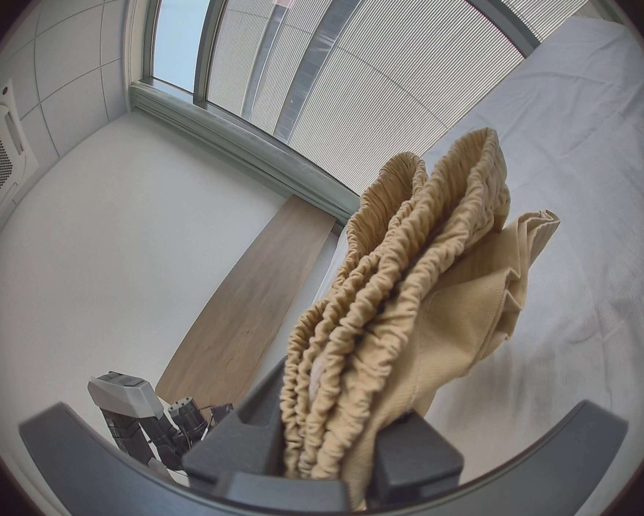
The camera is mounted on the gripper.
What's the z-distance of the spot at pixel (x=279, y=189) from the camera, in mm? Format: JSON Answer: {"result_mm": 1395}
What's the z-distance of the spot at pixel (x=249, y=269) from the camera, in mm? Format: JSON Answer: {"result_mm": 1051}
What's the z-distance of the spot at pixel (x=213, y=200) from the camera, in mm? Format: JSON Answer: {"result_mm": 1175}
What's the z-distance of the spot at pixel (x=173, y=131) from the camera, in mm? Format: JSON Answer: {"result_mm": 1236}
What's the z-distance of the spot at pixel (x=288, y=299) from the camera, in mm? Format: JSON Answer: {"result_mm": 1061}
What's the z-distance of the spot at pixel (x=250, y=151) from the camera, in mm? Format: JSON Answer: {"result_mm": 1166}
